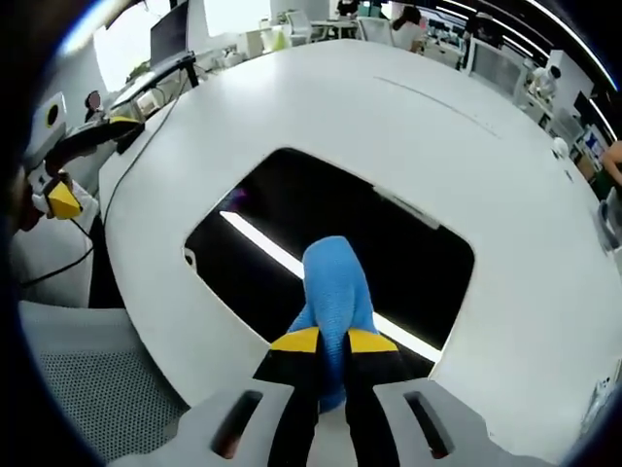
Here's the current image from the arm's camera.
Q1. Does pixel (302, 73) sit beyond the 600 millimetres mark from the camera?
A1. No

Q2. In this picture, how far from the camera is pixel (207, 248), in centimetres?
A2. 15.7 centimetres

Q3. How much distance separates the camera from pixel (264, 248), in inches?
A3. 6.1 inches

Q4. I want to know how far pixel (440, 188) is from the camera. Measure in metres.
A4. 0.188 metres

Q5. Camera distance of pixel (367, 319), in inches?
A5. 4.6 inches

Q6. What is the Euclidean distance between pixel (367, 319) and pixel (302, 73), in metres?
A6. 0.478 metres

